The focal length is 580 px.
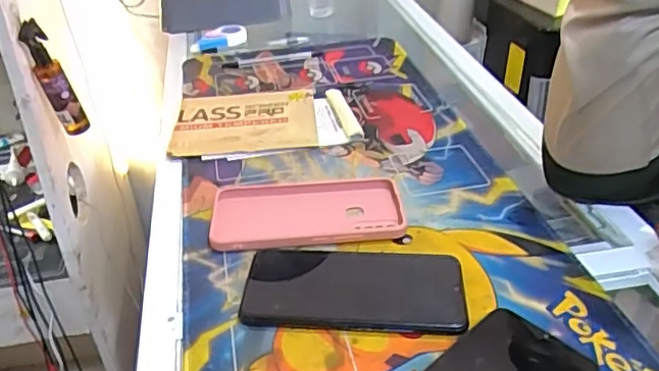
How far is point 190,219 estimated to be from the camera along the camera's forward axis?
494 mm

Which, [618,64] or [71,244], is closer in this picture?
[618,64]

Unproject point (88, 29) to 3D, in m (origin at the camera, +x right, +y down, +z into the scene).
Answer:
(-0.421, -0.273, 1.014)

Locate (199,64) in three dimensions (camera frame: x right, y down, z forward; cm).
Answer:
(-16.9, -15.6, 75.7)

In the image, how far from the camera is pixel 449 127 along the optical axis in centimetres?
61.5

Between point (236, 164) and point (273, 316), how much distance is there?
0.208m

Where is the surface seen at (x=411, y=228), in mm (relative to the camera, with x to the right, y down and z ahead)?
(67, 36, 477)

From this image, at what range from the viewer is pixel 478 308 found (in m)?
0.401

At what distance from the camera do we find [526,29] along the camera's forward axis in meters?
1.037

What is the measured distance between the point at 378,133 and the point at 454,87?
22.34 inches

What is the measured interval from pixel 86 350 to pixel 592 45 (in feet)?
2.830

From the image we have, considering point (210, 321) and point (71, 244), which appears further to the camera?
point (71, 244)

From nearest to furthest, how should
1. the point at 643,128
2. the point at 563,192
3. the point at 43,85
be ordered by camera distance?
the point at 643,128, the point at 563,192, the point at 43,85

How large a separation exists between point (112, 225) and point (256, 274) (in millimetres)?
711

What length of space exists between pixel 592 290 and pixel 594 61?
0.160 meters

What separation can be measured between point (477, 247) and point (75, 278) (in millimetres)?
639

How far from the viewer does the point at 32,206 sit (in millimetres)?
950

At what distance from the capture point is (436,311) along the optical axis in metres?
0.395

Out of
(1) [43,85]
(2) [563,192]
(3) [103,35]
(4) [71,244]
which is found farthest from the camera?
(3) [103,35]

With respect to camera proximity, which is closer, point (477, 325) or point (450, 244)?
point (477, 325)

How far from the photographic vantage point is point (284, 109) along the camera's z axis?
2.120 feet

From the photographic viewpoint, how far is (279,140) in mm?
594

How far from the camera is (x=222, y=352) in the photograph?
37.9cm
